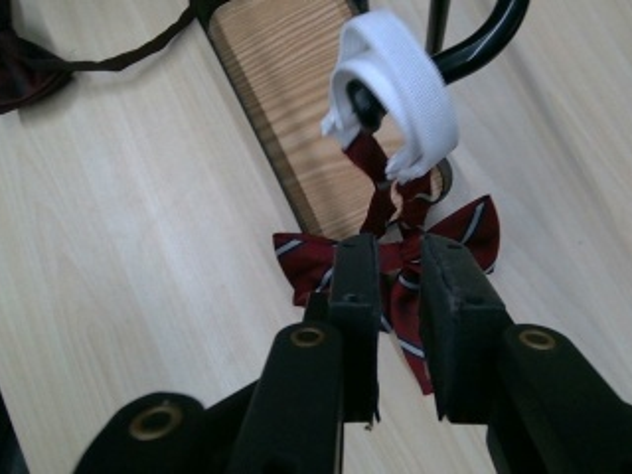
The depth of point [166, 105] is 31.1 centimeters.
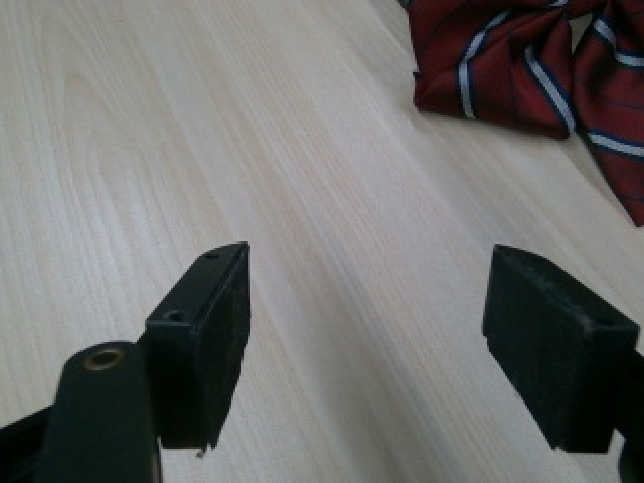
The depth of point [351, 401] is 15.7 centimeters.
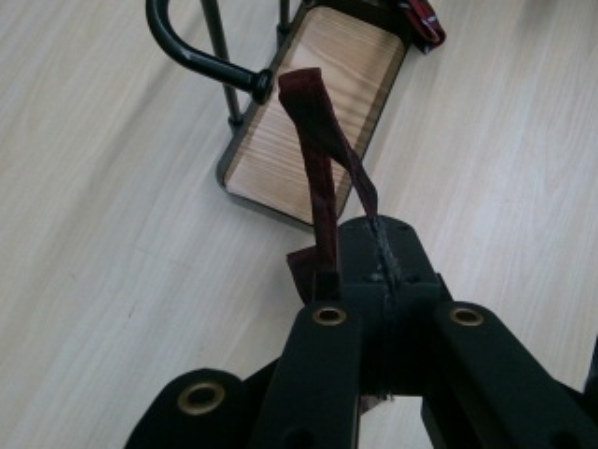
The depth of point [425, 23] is 33.1 centimeters.
